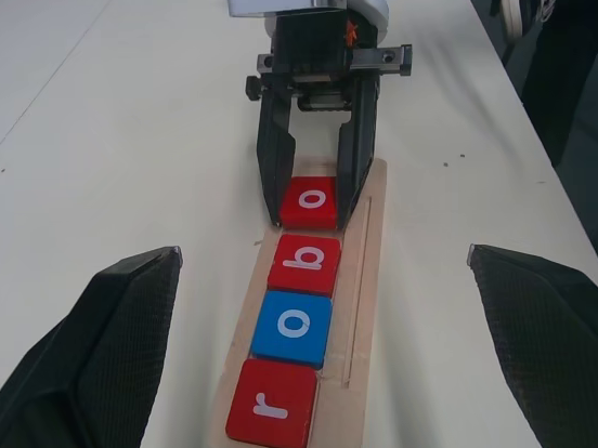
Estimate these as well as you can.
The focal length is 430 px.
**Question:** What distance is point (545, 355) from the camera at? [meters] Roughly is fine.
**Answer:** Depth: 0.08 meters.

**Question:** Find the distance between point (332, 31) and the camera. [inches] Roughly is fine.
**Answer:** 8 inches.

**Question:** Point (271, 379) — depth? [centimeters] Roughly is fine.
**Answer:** It's roughly 17 centimeters from the lens.

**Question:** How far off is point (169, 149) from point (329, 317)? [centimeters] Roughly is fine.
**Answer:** Around 17 centimeters.

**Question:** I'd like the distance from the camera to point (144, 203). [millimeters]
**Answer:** I'd estimate 258 millimeters.

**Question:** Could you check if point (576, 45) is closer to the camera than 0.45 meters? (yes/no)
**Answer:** no

